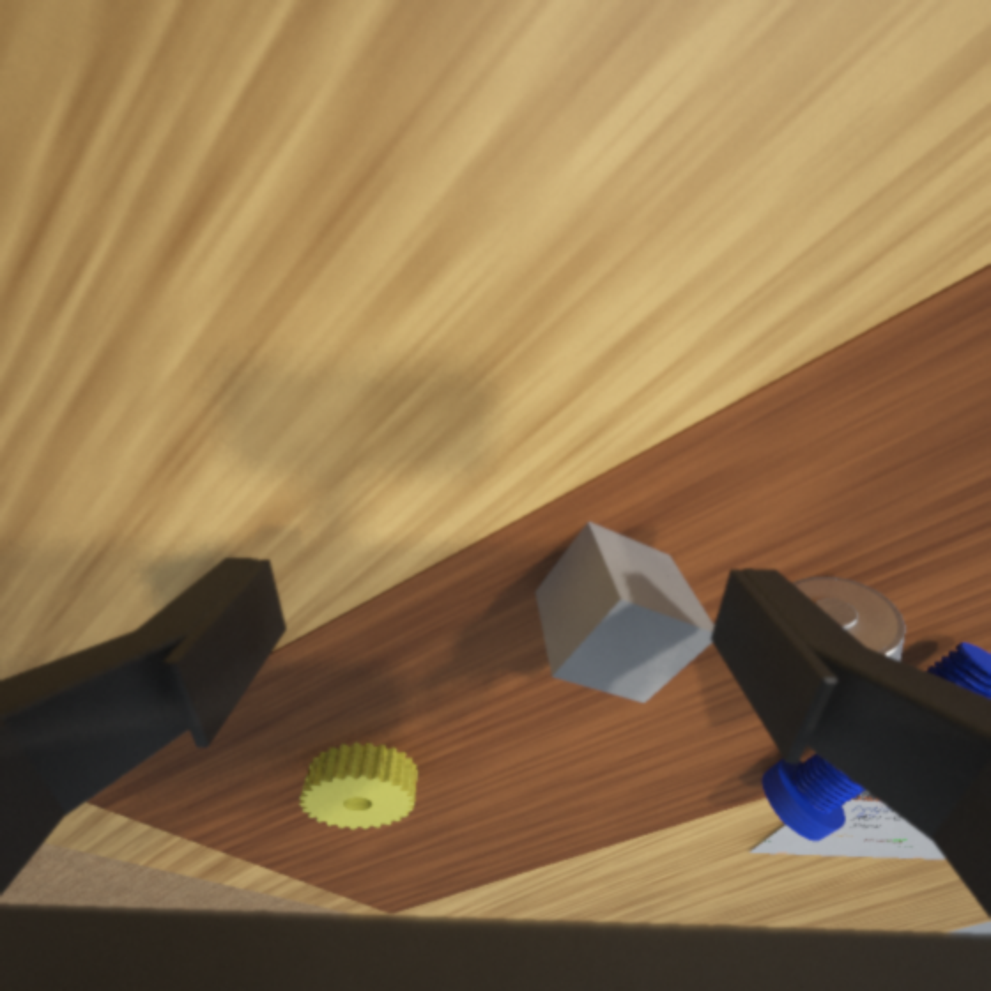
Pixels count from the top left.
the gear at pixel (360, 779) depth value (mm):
178
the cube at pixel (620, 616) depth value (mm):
107
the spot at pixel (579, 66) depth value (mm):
78
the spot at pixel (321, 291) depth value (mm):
95
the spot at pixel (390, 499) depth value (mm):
125
